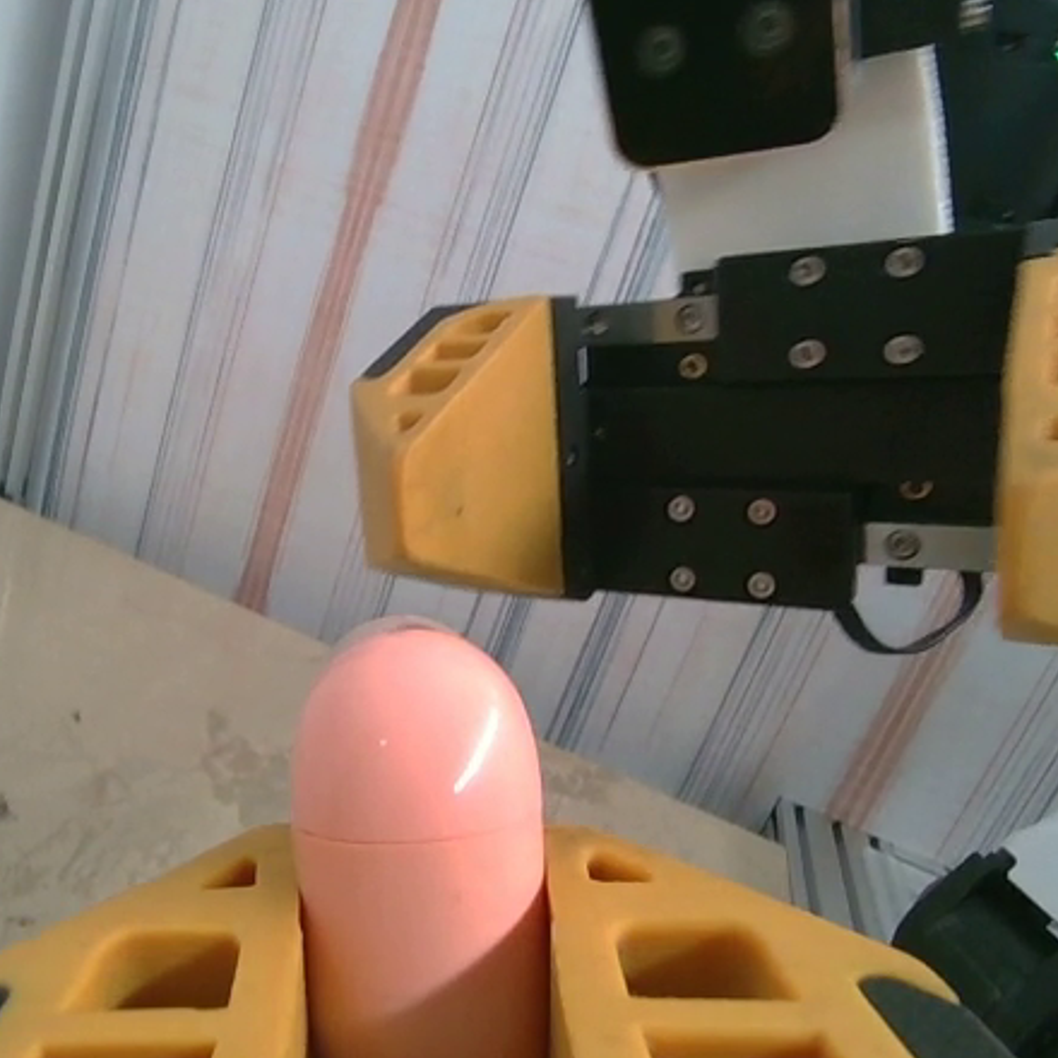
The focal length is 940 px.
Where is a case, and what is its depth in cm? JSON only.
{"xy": [417, 874], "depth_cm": 6.9}
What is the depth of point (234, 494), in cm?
82.6
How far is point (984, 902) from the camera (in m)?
0.40
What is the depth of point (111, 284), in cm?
81.4
